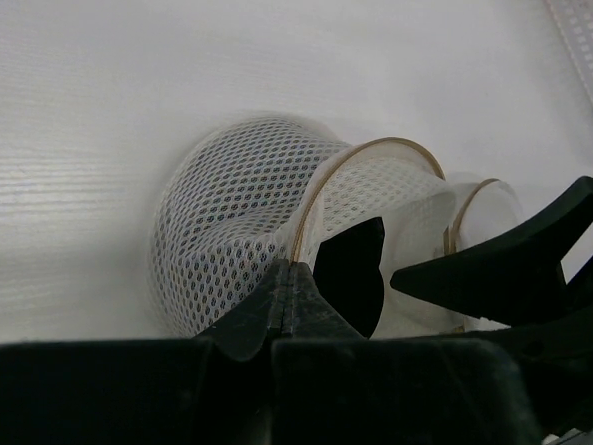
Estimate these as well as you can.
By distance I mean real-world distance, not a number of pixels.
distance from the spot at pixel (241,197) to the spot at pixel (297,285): 94 millimetres
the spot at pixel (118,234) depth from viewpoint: 215 millimetres
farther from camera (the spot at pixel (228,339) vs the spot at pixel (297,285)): The spot at pixel (297,285)
